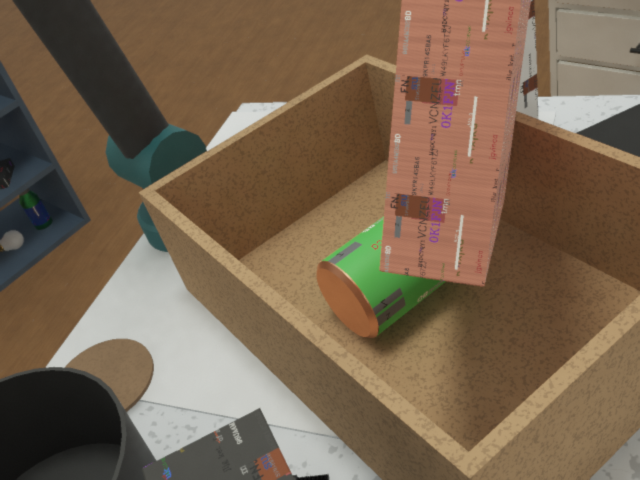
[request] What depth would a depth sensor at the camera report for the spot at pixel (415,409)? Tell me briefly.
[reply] Measured from the camera, the spot at pixel (415,409) is 39.7 cm away.
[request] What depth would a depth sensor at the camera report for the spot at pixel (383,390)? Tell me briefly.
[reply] Measured from the camera, the spot at pixel (383,390) is 41.1 cm away.
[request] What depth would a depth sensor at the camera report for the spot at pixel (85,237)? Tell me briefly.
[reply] Measured from the camera, the spot at pixel (85,237) is 187.0 cm away.
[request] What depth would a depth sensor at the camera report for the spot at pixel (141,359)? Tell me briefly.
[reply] Measured from the camera, the spot at pixel (141,359) is 63.6 cm away.
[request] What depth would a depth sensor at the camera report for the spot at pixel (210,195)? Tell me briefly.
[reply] Measured from the camera, the spot at pixel (210,195) is 65.4 cm away.
